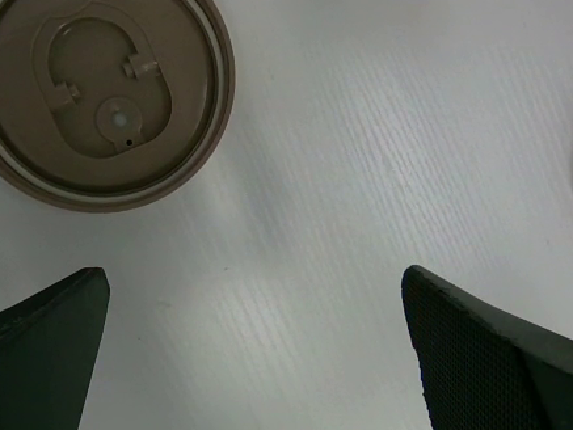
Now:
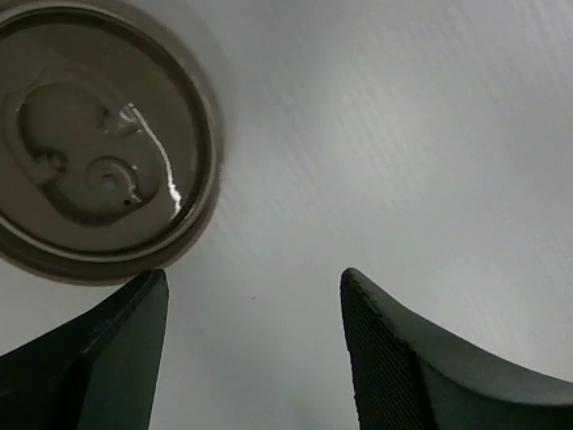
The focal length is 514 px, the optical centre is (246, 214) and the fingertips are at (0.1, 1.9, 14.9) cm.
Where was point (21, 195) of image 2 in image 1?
[30, 118]
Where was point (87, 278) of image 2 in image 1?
[70, 208]
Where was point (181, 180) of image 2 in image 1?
[184, 129]
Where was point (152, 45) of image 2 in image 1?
[189, 5]
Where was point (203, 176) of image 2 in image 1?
[205, 128]
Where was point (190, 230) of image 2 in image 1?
[180, 179]
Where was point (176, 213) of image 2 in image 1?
[170, 159]
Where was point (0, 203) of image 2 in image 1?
[4, 124]
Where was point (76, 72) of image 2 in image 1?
[119, 14]
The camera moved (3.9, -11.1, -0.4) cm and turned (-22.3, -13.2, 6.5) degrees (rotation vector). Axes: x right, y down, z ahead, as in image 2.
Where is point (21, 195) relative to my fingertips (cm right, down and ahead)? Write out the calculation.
In image 1: (30, 118)
Lens distortion: small
Without the rotation = (30, 118) rotated by (22.3, 13.2, -6.5) degrees = (117, -79)
Parallax in y = -79 - 195 = -274 px
Pixels from centre = -79 - 214 = -293 px
Depth = (focal length * move down - pixels from centre * move ahead) / parallax = (514 * (-11.1) - (-293) * (-0.4)) / (-274) = (-5705.4 - 117.2) / (-274) = -5822.6 / (-274) = 21.3 cm
Right of the camera = (x - centre x) * depth / focal length = (21 - 246) * 21.3 / 514 = -9.3 cm
Down from the camera = (y - centre y) * depth / focal length = (195 - 214) * 21.3 / 514 = -0.8 cm
Offset = (right, down, depth) - fingertips = (-9.3, -0.8, 21.3) - (0.1, 1.9, 14.9) = (-9.4, -2.7, 6.4) cm
Between the fingers? no
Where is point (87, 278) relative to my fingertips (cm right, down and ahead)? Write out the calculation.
In image 1: (70, 208)
Lens distortion: small
Without the rotation = (70, 208) rotated by (22.3, 13.2, -6.5) degrees = (176, 16)
Parallax in y = 16 - 278 = -262 px
Pixels from centre = 16 - 214 = -198 px
Depth = (focal length * move down - pixels from centre * move ahead) / parallax = (514 * (-11.1) - (-198) * (-0.4)) / (-262) = (-5705.4 - 79.2) / (-262) = -5784.6 / (-262) = 22.1 cm
Right of the camera = (x - centre x) * depth / focal length = (87 - 246) * 22.1 / 514 = -6.8 cm
Down from the camera = (y - centre y) * depth / focal length = (278 - 214) * 22.1 / 514 = 2.8 cm
Offset = (right, down, depth) - fingertips = (-6.8, 2.8, 22.1) - (0.1, 1.9, 14.9) = (-6.9, 0.9, 7.2) cm
Between the fingers? no
